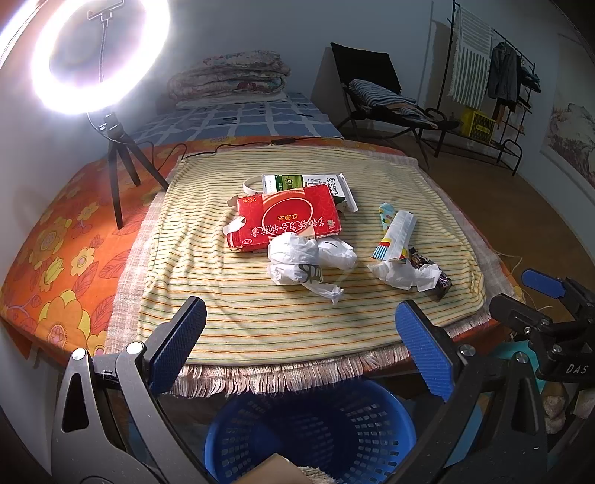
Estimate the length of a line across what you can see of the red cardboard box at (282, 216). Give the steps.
Real size ≈ 14.2 cm
Endpoints: (229, 227), (335, 206)
Size in pixels = √((335 − 229)² + (227 − 206)²) = 108 px
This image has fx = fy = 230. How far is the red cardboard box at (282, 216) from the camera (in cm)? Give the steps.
Distance = focal length × real size / size in pixels = 230 × 14.2 / 108 = 30.2 cm
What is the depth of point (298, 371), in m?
0.191
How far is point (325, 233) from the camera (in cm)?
28.5
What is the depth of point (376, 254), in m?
0.250
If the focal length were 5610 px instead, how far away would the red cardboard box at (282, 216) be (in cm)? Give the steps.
Distance = focal length × real size / size in pixels = 5610 × 14.2 / 108 = 737.6 cm
